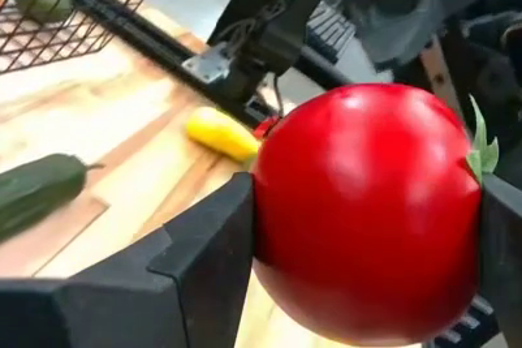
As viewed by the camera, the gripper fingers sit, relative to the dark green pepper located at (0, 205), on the right.
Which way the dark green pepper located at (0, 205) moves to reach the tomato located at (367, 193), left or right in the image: right.
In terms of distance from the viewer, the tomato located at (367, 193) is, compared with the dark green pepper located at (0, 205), closer.
